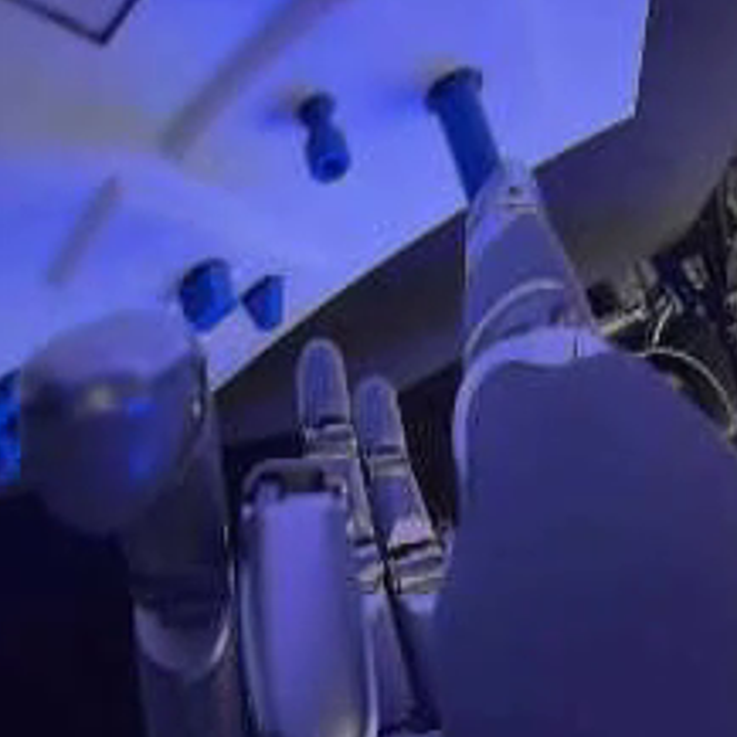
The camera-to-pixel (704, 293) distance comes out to 55.0 cm.
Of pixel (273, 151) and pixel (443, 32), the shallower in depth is pixel (443, 32).
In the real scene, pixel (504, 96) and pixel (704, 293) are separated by 57.6 cm, point to point.
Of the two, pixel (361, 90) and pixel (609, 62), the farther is pixel (609, 62).
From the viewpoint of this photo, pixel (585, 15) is 14.1 cm away.
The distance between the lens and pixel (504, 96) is 17.2 cm.
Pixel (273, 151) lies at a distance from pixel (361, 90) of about 3.4 cm.
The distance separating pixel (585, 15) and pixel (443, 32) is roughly 5.9 cm.
